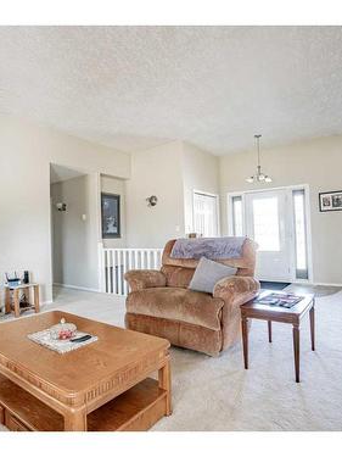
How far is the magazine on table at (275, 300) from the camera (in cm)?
207.1
